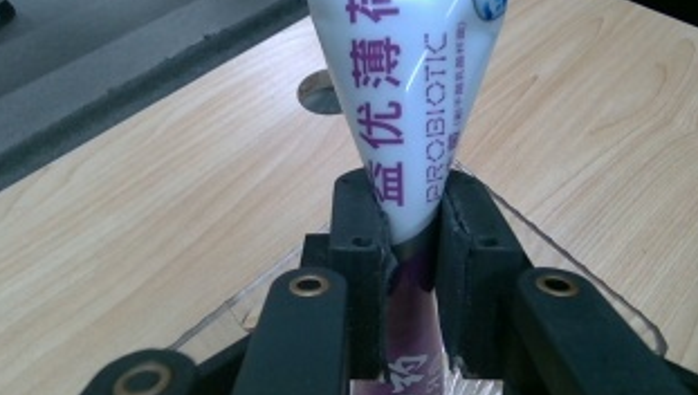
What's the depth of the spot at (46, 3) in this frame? The depth is 151.1 centimeters.
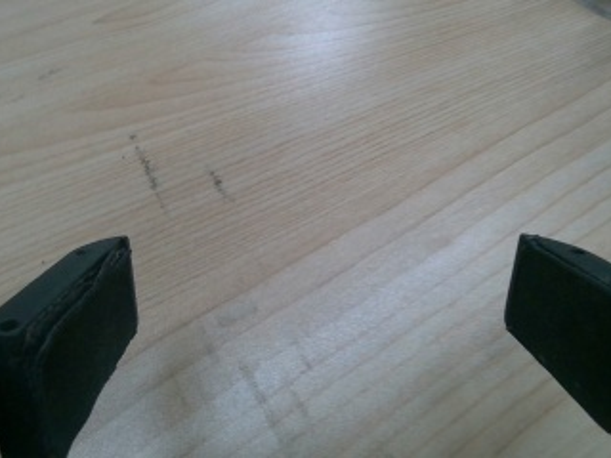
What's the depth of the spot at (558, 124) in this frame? The depth is 17.0 centimeters.
